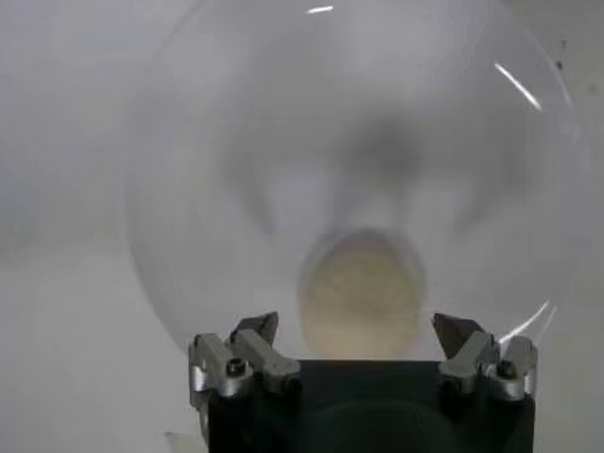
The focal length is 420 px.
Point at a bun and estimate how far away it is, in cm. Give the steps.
Location: (361, 295)
Opposite edges: (301, 298), (418, 298)
Size in the image = 418 - 301 = 117 px
Real size ≈ 8.3 cm
Depth = focal length · real size / size in the image = 420 · 8.3 / 117 = 29.8 cm
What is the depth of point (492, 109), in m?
0.294
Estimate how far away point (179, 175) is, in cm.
28.1
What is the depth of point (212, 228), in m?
0.287
